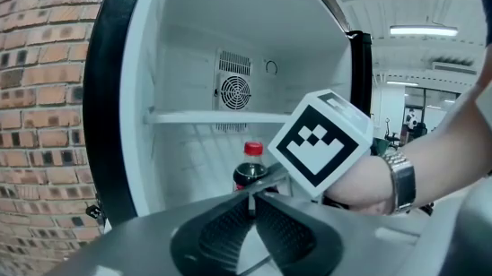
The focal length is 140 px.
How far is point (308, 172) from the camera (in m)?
0.104
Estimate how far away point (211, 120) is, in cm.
14.1
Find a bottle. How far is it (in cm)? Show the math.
Pixel: (250, 170)
Edge pixels: (238, 165), (264, 165)
Size in the image = 264 - 238 = 26 px
Physical size ≈ 4.1 cm
Depth = focal length * physical size / size in the image = 140 * 4.1 / 26 = 22.1 cm
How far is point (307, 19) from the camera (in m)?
0.201
